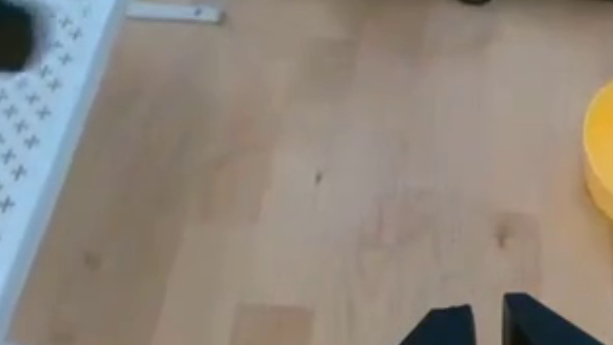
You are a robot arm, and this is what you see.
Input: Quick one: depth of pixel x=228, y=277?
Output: 41.5 cm
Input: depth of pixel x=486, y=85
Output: 46.6 cm
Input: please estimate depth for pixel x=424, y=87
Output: 47.2 cm
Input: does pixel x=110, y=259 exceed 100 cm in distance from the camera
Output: no
